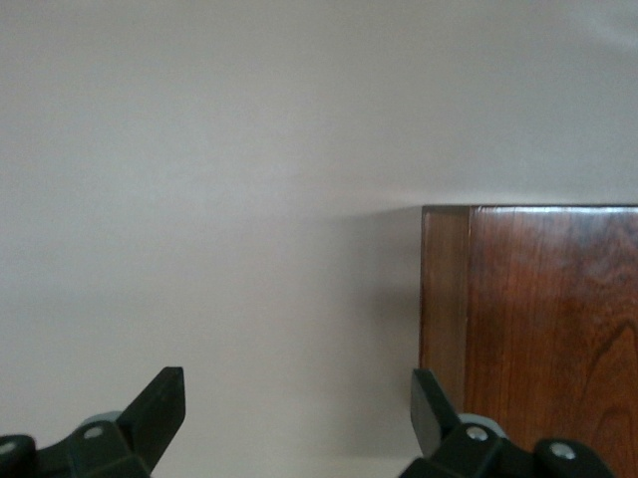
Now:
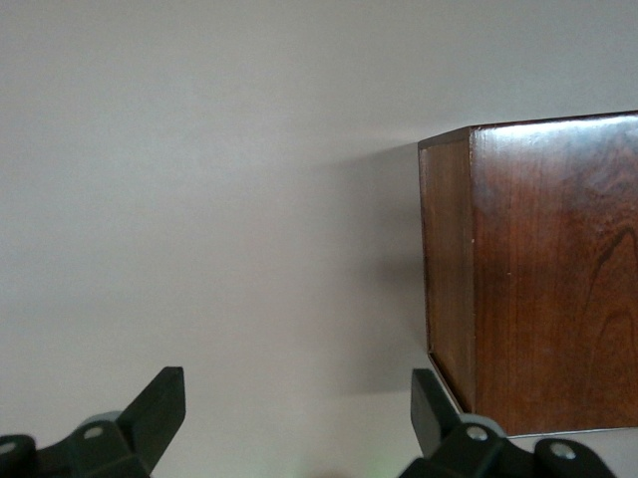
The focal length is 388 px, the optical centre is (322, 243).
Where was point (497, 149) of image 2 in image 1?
[497, 230]
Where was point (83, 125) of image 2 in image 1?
[98, 159]
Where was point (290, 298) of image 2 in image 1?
[281, 348]
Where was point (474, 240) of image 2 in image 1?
[468, 319]
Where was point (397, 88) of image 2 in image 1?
[406, 151]
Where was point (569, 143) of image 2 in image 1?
[570, 231]
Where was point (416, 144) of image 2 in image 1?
[420, 208]
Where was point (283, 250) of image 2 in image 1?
[279, 299]
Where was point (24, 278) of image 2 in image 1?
[20, 301]
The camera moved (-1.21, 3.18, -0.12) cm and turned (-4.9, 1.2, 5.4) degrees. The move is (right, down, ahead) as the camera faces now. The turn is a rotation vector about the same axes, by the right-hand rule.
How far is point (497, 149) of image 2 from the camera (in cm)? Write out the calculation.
Match in image 1: (497, 230)
Lens distortion: small
Corrected for the turn = (497, 230) rotated by (4.9, -1.2, -5.4) degrees = (485, 181)
Disparity in y = 181 - 149 = 32 px
Pixels from centre = 181 - 243 = -62 px
Depth = (focal length × move down - pixels from centre × move ahead) / disparity = (388 × 3.18 - (-62) × (-0.12)) / 32 = (1233.84 - 7.44) / 32 = 1226.4 / 32 = 38.3 cm
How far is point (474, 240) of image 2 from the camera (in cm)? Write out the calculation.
Match in image 1: (468, 319)
Lens distortion: small
Corrected for the turn = (468, 319) rotated by (4.9, -1.2, -5.4) degrees = (462, 271)
Disparity in y = 271 - 240 = 31 px
Pixels from centre = 271 - 243 = 28 px
Depth = (focal length × move down - pixels from centre × move ahead) / disparity = (388 × 3.18 - 28 × (-0.12)) / 31 = (1233.84 - (-3.36)) / 31 = 1237.2 / 31 = 39.9 cm
